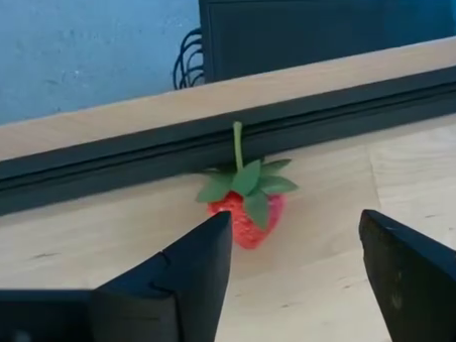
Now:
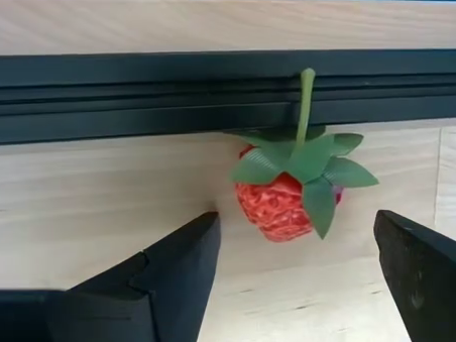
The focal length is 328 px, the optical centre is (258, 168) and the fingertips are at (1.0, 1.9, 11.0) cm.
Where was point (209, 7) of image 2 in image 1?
[175, 97]
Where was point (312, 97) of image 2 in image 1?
[243, 139]
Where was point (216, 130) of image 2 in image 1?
[186, 172]
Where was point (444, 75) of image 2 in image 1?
[344, 107]
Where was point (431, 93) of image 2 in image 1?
[339, 121]
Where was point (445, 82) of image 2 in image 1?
[347, 112]
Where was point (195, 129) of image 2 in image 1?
[172, 174]
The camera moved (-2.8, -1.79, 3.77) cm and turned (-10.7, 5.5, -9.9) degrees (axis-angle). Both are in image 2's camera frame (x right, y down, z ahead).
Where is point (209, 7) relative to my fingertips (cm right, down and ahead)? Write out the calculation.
Same point in image 1: (175, 97)
Lens distortion: small
With the camera's turn undone = (175, 97) rotated by (10.7, -5.5, 9.9) degrees = (154, 9)
Parallax in x = 154 − 209 = -55 px
Pixels from centre = 154 − 258 = -104 px
Depth = (focal length × move right − pixels from centre × move ahead) ÷ parallax = (328 × (-2.8) − (-104) × 3.77) ÷ (-55) = (-918.4 − (-392.08)) ÷ (-55) = -526.32 ÷ (-55) = 9.6 cm
Right of the camera = (x − centre x) × depth ÷ focal length = (209 − 258) × 9.6 ÷ 328 = -1.4 cm
Down from the camera = (y − centre y) × depth ÷ focal length = (7 − 168) × 9.6 ÷ 328 = -4.7 cm
From the fingertips = (right, down, depth) − fingertips = (-1.4, -4.7, 9.6) − (1.0, 1.9, 11.0) = (-2.4, -6.6, -1.4) cm
Between the fingers? no
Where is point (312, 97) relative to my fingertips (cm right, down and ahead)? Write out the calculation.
Same point in image 1: (243, 139)
Lens distortion: small
With the camera's turn undone = (243, 139) rotated by (10.7, -5.5, 9.9) degrees = (221, 70)
Parallax in x = 221 − 312 = -91 px
Pixels from centre = 221 − 258 = -37 px
Depth = (focal length × move right − pixels from centre × move ahead) ÷ parallax = (328 × (-2.8) − (-37) × 3.77) ÷ (-91) = (-918.4 − (-139.49)) ÷ (-91) = -778.91 ÷ (-91) = 8.6 cm
Right of the camera = (x − centre x) × depth ÷ focal length = (312 − 258) × 8.6 ÷ 328 = 1.4 cm
Down from the camera = (y − centre y) × depth ÷ focal length = (97 − 168) × 8.6 ÷ 328 = -1.9 cm
From the fingertips = (right, down, depth) − fingertips = (1.4, -1.9, 8.6) − (1.0, 1.9, 11.0) = (0.4, -3.8, -2.4) cm
Between the fingers? no
